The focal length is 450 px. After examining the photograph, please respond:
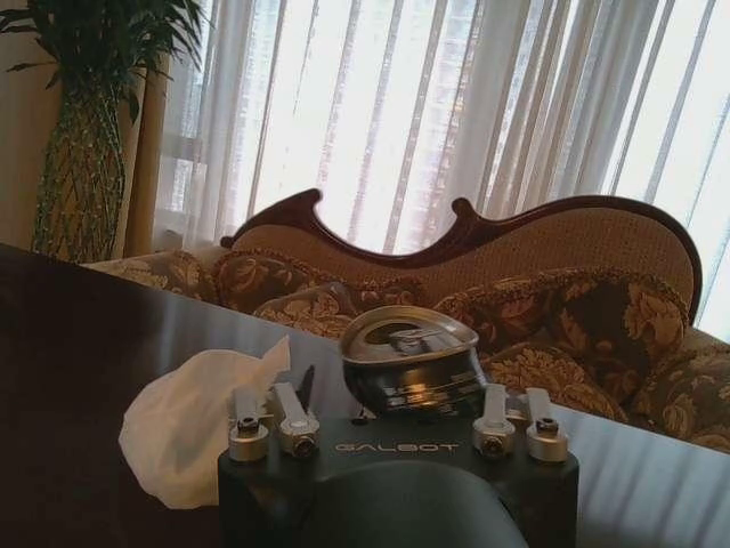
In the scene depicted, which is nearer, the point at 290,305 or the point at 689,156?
the point at 290,305

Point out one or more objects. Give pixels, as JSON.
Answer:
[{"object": "white tissue wad", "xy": [194, 425]}, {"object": "small dark round cup", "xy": [408, 363]}]

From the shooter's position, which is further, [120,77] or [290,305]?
[120,77]

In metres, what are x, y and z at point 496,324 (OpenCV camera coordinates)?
(0.400, 0.143, 1.316)

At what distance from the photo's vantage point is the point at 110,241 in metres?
1.905

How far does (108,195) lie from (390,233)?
4.180 feet

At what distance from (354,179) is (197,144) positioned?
36.11 inches

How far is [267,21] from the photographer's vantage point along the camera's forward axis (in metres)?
2.259

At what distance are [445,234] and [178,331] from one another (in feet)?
4.448

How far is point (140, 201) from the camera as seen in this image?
8.037 feet

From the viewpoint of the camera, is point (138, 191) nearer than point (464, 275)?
No

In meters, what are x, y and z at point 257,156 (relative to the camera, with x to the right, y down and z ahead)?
(-0.549, -0.632, 2.363)

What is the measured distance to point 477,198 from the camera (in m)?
2.142

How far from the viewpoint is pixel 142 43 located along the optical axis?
1719mm

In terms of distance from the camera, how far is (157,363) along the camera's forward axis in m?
0.303

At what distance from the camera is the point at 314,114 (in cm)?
226.7

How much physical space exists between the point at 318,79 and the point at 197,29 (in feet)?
1.946

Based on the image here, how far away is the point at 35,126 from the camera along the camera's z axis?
238.5cm
